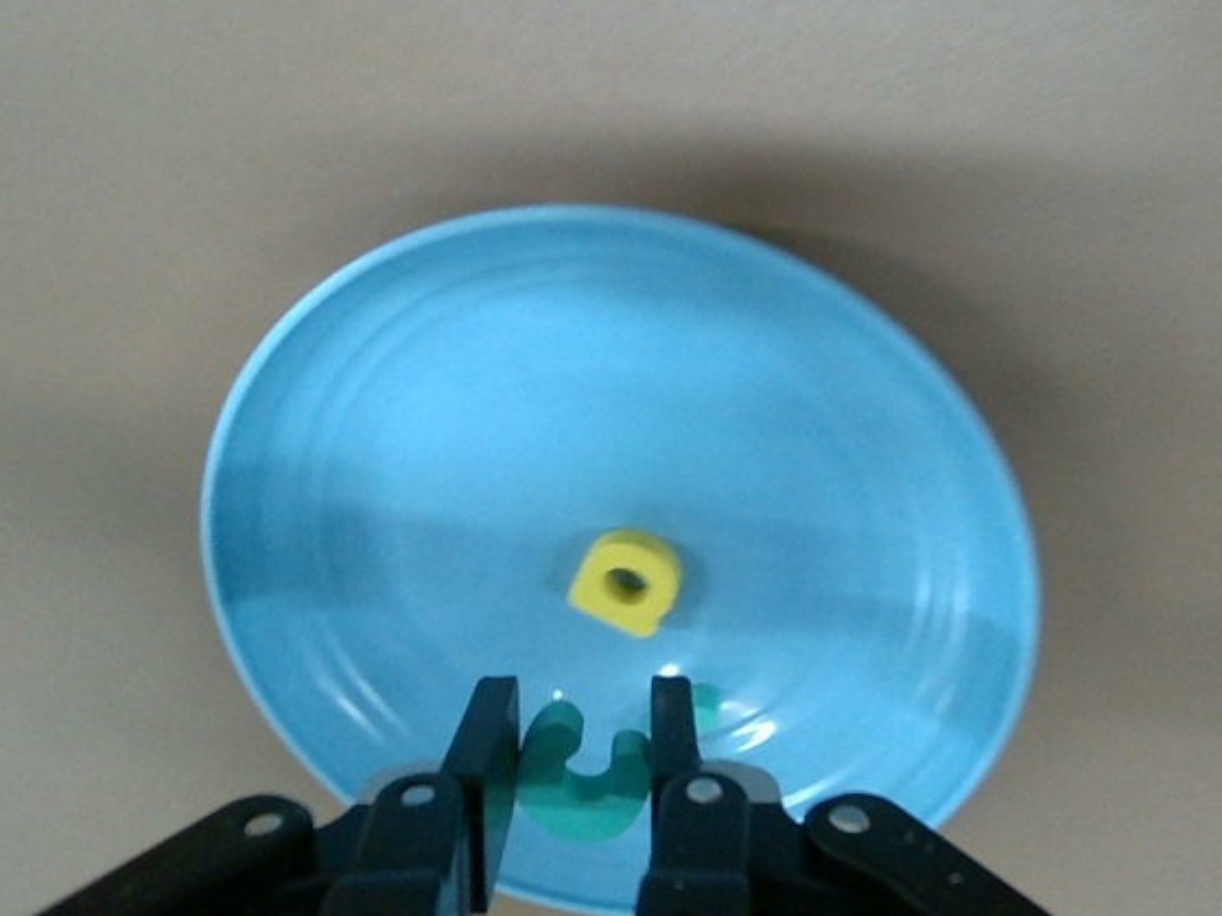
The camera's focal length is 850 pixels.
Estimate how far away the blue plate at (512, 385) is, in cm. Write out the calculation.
Physical span ~ 18.4 cm
Edge pixels: (205, 491), (1026, 525)
Span in the image = sqrt((1026 - 205)**2 + (525 - 491)**2) = 822 px
Depth = focal length * physical span / span in the image = 850 * 18.4 / 822 = 19.0 cm
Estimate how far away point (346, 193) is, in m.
0.196
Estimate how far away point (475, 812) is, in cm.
12.5
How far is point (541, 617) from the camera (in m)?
0.229
